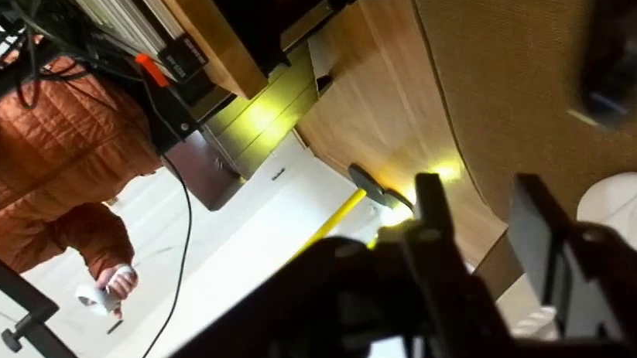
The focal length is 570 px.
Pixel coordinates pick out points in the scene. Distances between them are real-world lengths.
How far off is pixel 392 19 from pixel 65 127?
94.1 cm

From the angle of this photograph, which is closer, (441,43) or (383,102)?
(441,43)

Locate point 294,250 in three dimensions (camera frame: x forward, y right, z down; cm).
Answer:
(368.8, -14.7, 45.5)

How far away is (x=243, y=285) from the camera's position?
361.9 cm

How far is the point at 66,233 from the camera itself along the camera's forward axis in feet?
5.06

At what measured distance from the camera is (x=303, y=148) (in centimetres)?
396.6

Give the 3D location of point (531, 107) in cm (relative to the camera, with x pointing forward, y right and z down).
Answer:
(65.4, 25.3, -8.6)

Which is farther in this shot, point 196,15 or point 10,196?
point 10,196

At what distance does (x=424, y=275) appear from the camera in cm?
10.5

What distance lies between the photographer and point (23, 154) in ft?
4.26

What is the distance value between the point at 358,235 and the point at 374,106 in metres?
1.49

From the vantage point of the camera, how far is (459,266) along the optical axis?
0.368 ft

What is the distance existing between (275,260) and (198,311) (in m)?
0.55

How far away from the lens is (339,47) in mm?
2138

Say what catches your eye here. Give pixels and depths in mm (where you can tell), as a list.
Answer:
- floor (375, 83): 2145 mm
- hanger (618, 56)

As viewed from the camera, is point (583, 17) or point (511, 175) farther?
point (511, 175)

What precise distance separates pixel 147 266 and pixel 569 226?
11.841 feet

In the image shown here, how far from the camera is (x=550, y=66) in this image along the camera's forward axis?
0.58 meters
